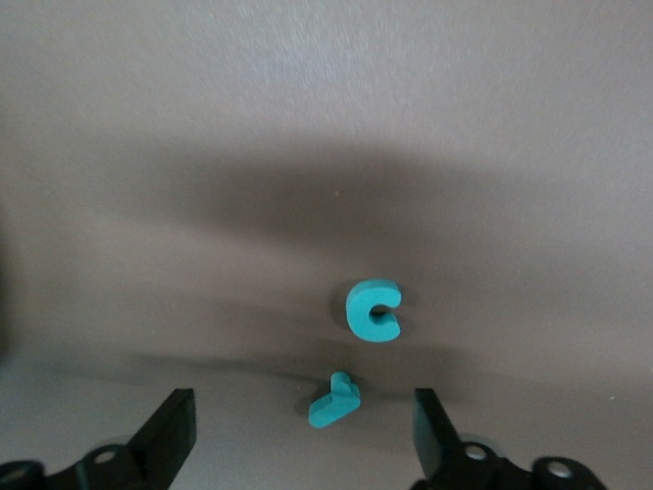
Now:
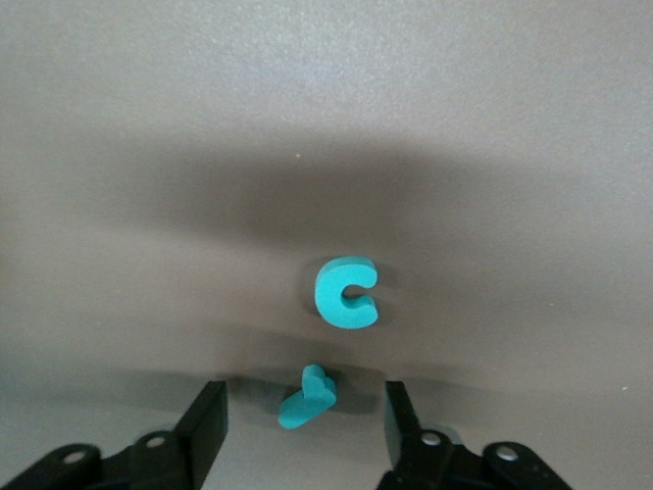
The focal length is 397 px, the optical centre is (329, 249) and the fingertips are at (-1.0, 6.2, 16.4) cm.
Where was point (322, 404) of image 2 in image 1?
[349, 407]
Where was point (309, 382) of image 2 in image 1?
[337, 387]
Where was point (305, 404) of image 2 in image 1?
[333, 406]
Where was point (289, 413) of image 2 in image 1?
[317, 414]
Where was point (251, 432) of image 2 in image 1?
[281, 425]
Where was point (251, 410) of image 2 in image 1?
[281, 406]
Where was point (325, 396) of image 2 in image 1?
[351, 400]
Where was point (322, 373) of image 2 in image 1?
[348, 379]
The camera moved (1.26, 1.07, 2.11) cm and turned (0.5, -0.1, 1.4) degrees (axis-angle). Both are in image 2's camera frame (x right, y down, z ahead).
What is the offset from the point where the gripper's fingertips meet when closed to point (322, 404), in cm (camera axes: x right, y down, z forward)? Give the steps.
Same point in image 1: (349, 407)
Lens distortion: small
Without the rotation = (349, 407) rotated by (-0.5, 0.1, -1.4) degrees = (354, 410)
Disparity in x = 354 - 322 = 32 px
Pixels from centre = 354 - 329 = 25 px
Depth = (focal length × move right - pixels from centre × move ahead) / disparity = (397 × 1.26 - 25 × 2.11) / 32 = (500.22 - 52.75) / 32 = 447.47 / 32 = 14.0 cm
Right of the camera = (x - centre x) × depth / focal length = (322 - 329) × 14.0 / 397 = -0.2 cm
Down from the camera = (y - centre y) × depth / focal length = (404 - 249) × 14.0 / 397 = 5.5 cm
From the fingertips = (right, down, depth) - fingertips = (-0.2, 5.5, 14.0) - (-1.0, 6.2, 16.4) = (0.8, -0.7, -2.4) cm
Would the fingertips close on that exact spot? yes
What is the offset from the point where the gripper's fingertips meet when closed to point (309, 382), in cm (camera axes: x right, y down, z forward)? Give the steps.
Same point in image 1: (337, 387)
Lens distortion: small
Without the rotation = (337, 387) rotated by (-0.5, 0.1, -1.4) degrees = (341, 391)
Disparity in x = 341 - 309 = 32 px
Pixels from centre = 341 - 329 = 12 px
Depth = (focal length × move right - pixels from centre × move ahead) / disparity = (397 × 1.26 - 12 × 2.11) / 32 = (500.22 - 25.32) / 32 = 474.9 / 32 = 14.8 cm
Right of the camera = (x - centre x) × depth / focal length = (309 - 329) × 14.8 / 397 = -0.7 cm
Down from the camera = (y - centre y) × depth / focal length = (382 - 249) × 14.8 / 397 = 5.0 cm
From the fingertips = (right, down, depth) - fingertips = (-0.7, 5.0, 14.8) - (-1.0, 6.2, 16.4) = (0.3, -1.2, -1.6) cm
Would the fingertips close on that exact spot? maybe
